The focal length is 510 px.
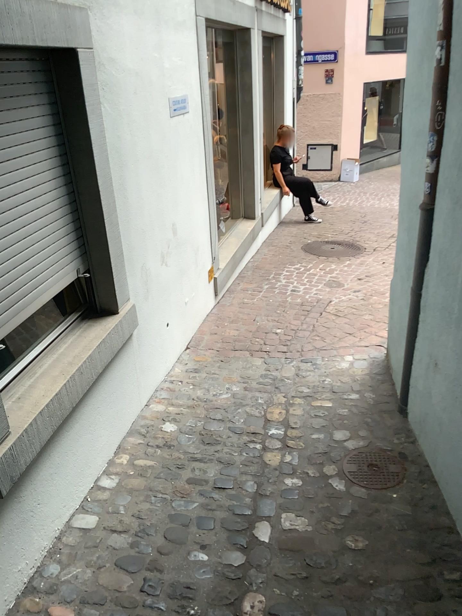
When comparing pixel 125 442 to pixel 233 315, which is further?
pixel 233 315

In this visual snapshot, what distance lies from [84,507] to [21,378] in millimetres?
637

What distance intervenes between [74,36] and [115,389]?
1.56 metres

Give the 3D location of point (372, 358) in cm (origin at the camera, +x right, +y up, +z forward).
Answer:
(93, -37, 332)

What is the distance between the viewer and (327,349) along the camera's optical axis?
3525mm

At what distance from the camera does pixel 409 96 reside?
239cm

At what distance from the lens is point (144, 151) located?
2.74 meters

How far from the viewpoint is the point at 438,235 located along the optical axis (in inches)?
82.9

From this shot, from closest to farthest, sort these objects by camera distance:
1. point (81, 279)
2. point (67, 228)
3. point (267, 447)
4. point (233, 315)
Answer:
point (67, 228)
point (81, 279)
point (267, 447)
point (233, 315)

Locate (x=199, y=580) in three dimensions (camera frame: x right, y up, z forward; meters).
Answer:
(-0.11, -1.00, 1.84)

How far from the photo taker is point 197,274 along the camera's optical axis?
3.89 meters

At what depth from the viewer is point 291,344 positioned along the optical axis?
11.9 feet

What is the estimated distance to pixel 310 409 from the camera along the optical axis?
2.86 m

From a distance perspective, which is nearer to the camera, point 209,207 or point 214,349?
point 214,349

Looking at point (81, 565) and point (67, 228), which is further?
point (67, 228)

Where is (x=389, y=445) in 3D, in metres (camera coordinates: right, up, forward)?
(0.78, -0.70, 2.49)

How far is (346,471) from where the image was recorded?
235 cm

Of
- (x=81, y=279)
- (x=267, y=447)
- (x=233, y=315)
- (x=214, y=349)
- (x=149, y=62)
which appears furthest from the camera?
(x=233, y=315)

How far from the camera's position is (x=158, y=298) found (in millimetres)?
3057

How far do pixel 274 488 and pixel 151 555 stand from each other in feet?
2.03

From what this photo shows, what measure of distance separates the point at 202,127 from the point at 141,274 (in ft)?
5.16

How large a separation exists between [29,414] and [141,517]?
27.1 inches

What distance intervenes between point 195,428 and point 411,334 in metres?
1.21
